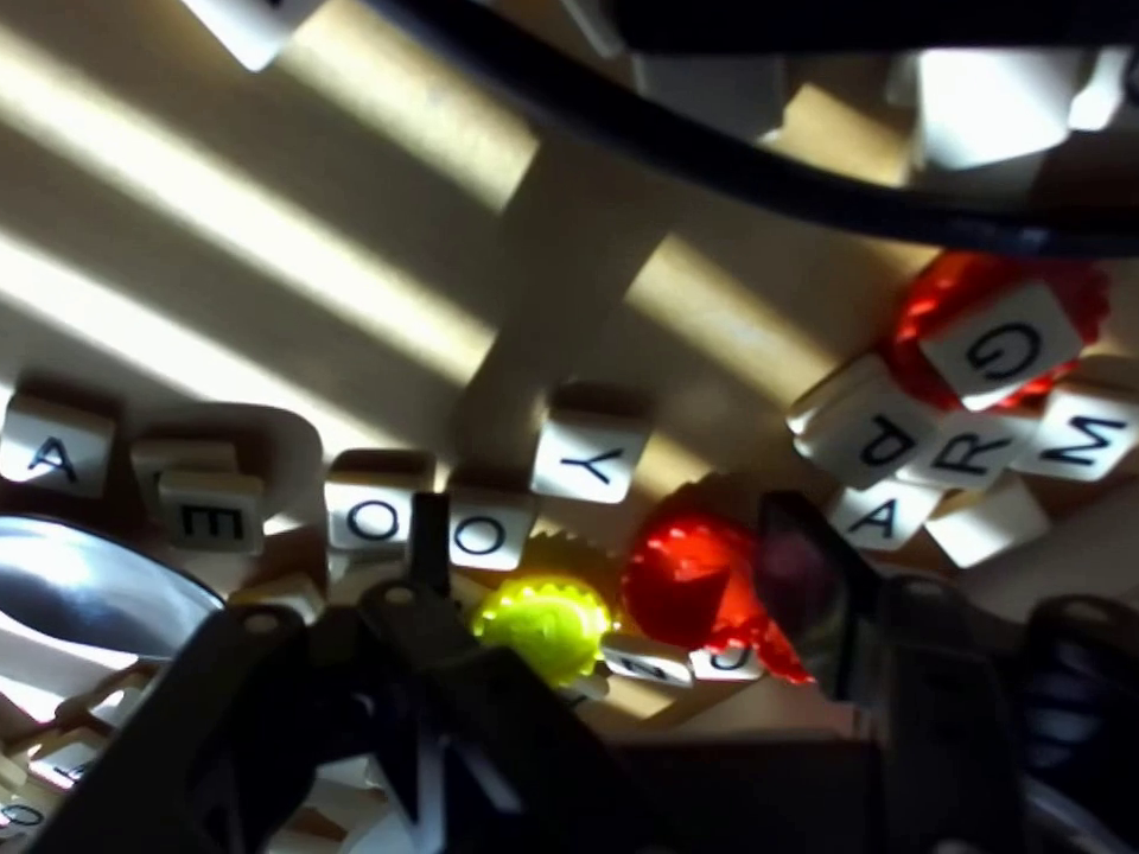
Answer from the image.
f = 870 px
Suppose someone pokes the spoon at x=57, y=577 so it slides left in the picture; does it go away from the centre or toward the centre of the frame? -> Away from the centre
In the picture, is moving to the white tile at x=57, y=437 from the centre a move towards or away from the right edge? -> Away from
